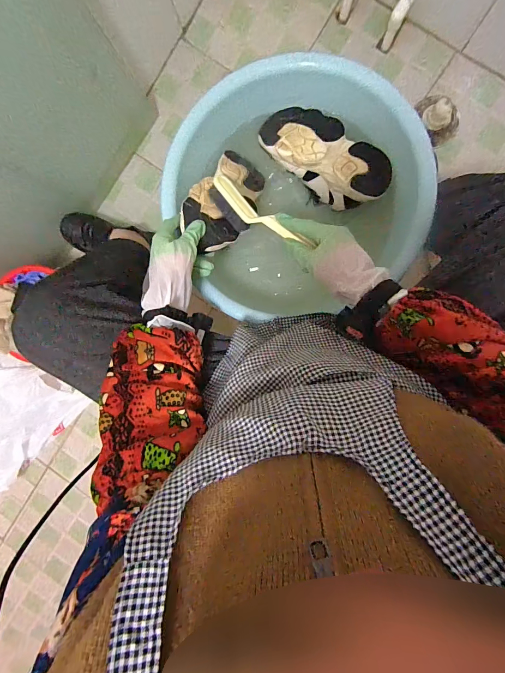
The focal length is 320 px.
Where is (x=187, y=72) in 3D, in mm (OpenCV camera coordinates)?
(-171, -697, 852)

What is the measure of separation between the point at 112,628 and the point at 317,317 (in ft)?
1.341

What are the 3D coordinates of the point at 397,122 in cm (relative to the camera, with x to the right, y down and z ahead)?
(23.5, -34.6, 52.2)

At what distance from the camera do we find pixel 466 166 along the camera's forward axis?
2.591ft

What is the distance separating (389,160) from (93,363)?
583mm

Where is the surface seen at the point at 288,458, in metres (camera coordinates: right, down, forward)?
(0.029, 0.097, 0.256)

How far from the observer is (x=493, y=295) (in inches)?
15.70

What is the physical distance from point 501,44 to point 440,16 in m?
0.153

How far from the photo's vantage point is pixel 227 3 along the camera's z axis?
80.6 centimetres

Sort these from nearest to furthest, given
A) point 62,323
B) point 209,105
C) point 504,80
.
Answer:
1. point 62,323
2. point 209,105
3. point 504,80

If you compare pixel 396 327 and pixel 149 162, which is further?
pixel 149 162

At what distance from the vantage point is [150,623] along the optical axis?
19.4 cm

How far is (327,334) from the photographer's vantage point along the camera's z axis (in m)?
0.460

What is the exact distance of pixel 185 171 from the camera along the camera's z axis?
1.884ft

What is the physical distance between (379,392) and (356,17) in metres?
0.965

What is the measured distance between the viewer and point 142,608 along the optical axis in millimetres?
198

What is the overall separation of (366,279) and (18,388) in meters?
0.957

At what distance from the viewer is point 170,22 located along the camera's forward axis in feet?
2.569

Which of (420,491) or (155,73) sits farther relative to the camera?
(155,73)

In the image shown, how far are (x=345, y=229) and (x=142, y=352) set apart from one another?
323mm

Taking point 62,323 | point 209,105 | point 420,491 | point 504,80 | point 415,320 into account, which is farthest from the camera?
point 504,80

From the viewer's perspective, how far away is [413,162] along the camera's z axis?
0.526 meters

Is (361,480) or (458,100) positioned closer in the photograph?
(361,480)
